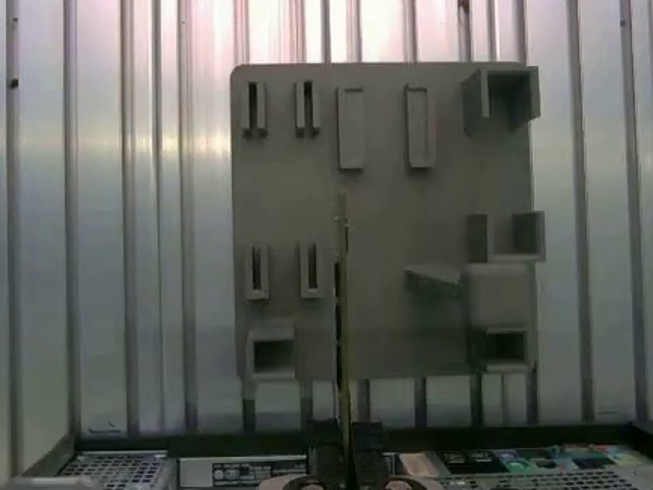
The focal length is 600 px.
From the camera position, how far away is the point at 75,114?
15.92 inches

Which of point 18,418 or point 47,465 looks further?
point 18,418

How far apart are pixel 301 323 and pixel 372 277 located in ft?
0.189

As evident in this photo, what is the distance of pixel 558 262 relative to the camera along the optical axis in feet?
1.400

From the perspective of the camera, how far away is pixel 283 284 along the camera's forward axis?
0.406m

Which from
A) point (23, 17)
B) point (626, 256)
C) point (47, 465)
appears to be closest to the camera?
point (47, 465)

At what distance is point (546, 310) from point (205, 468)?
0.257m

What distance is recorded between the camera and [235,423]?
41.2 cm

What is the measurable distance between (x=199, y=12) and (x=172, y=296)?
19.9 cm

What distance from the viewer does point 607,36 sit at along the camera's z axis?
0.429 m

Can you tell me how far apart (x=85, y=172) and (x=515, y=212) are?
298 mm

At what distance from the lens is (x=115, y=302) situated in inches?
15.93

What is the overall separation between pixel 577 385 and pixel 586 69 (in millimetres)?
225

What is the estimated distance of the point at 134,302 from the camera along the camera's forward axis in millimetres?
408

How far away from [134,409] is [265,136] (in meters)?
0.208

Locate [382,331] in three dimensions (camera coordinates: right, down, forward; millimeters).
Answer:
(38, 59, 412)

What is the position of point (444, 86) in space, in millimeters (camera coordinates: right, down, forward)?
(82, -110, 412)

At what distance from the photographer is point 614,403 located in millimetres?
430

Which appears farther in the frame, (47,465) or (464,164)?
(464,164)

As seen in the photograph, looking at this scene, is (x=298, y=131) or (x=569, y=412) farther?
(x=569, y=412)

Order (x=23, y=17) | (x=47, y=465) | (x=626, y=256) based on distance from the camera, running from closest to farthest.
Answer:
1. (x=47, y=465)
2. (x=23, y=17)
3. (x=626, y=256)

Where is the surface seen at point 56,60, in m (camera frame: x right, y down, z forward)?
(-0.188, -0.128, 0.401)

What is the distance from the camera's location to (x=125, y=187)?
1.340 feet
